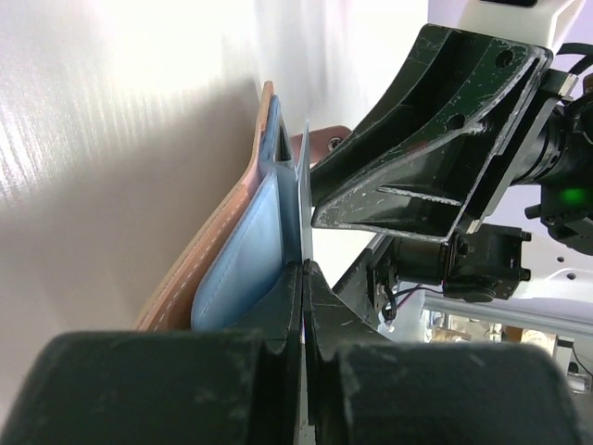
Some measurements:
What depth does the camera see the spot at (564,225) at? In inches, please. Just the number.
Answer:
9.7
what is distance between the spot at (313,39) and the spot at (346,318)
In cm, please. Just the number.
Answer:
21.5
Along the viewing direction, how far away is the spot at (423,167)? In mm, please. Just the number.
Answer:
183
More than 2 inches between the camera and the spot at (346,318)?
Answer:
yes
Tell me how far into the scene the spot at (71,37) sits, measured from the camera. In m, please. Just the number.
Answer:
0.107
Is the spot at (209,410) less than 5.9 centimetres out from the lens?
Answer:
yes
